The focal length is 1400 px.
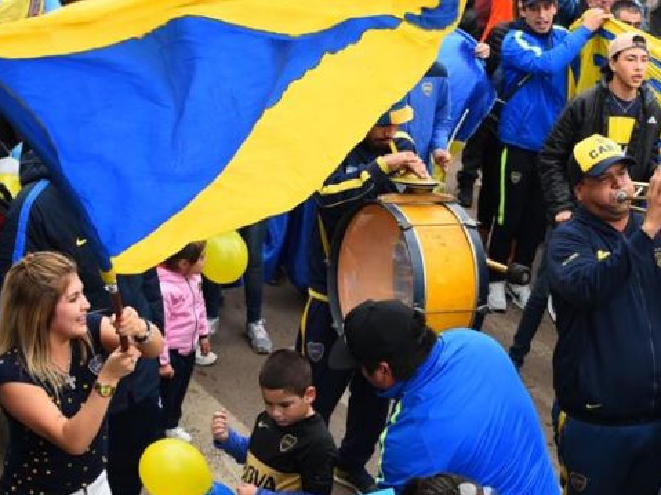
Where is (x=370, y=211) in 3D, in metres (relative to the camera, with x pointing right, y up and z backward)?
(0.21, 0.18, -7.24)

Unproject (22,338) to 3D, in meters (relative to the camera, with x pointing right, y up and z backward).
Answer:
(-0.99, -0.30, -4.73)

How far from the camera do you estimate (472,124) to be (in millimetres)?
8843

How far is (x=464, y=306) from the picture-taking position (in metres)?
7.05

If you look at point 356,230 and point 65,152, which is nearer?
point 65,152

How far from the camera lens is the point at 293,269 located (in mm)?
8470

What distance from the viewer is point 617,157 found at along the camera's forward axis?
17.8ft

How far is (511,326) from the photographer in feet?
29.2

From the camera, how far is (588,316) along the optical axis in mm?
5434

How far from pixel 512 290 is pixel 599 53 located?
5.82 feet

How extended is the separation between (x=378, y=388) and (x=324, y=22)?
1191 mm

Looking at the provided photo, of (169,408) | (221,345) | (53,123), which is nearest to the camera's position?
(53,123)

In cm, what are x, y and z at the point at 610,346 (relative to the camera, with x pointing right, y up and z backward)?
(109, -39, -538)

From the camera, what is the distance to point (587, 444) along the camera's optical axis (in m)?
5.52

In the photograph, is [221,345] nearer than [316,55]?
No

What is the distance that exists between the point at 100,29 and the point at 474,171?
644cm

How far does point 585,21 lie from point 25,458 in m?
5.38

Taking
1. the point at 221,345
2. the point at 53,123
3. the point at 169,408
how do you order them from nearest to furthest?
the point at 53,123
the point at 169,408
the point at 221,345

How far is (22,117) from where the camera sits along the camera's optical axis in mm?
4080

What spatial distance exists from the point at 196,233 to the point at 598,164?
6.09 feet

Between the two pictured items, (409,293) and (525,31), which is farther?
(525,31)

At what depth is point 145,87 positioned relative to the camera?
4.28 meters

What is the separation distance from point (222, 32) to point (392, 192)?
3.02 m
